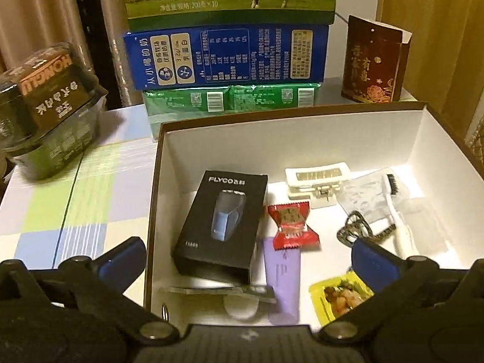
Judging by the image, how wide do you think the box at (216,242) is? (in mm)
=> ~78 millimetres
